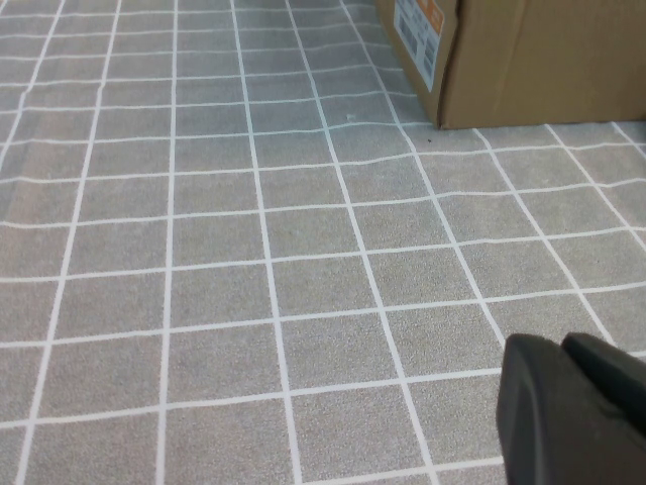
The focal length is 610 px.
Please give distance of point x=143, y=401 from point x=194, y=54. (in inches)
~12.2 in
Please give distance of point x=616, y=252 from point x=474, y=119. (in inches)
~4.9 in
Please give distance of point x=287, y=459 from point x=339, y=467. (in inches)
~0.8 in
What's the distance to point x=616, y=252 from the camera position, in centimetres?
Looks like 31.6 cm.
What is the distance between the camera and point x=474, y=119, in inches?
Its depth is about 15.4 in.
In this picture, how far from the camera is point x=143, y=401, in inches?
Somewhere near 9.6 in.
